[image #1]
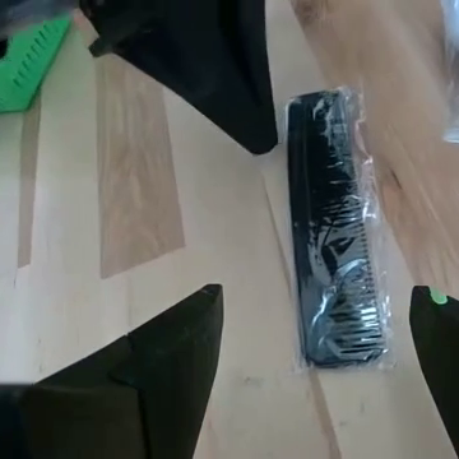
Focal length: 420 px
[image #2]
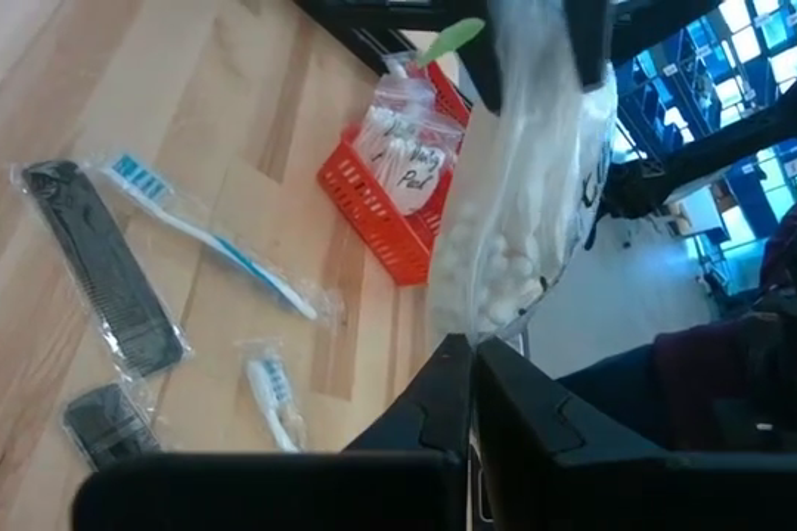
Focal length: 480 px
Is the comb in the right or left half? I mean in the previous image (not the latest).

right

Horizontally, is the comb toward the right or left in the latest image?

left

